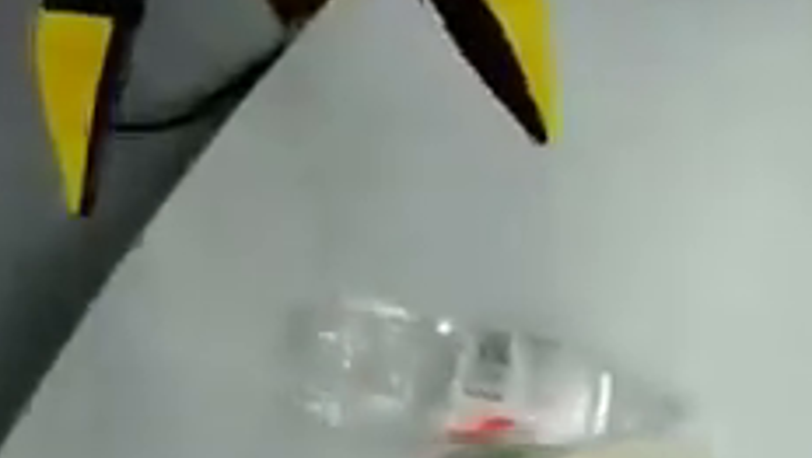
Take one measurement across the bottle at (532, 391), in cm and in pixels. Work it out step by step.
Actual size ~ 17.9 cm
Edges: (294, 352), (678, 416)
Size in the image = sqrt((678 - 294)**2 + (416 - 352)**2) = 389 px
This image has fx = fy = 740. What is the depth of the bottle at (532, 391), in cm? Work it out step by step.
Depth = focal length * actual size / size in the image = 740 * 17.9 / 389 = 34.1 cm
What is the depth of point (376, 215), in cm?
35.3
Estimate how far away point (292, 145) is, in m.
0.361
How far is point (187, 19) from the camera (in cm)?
32.9
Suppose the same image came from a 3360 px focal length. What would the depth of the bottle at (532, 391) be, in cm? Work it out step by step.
Depth = focal length * actual size / size in the image = 3360 * 17.9 / 389 = 154.6 cm
